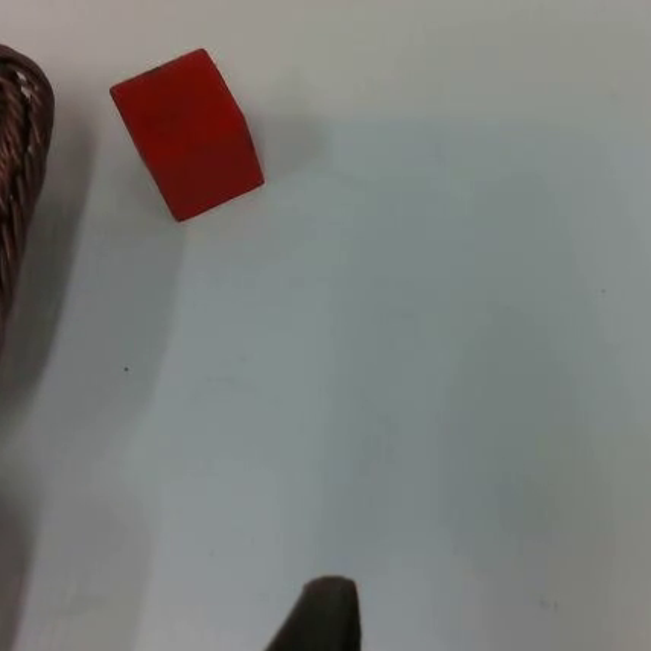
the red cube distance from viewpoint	42 centimeters
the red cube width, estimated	5 centimeters
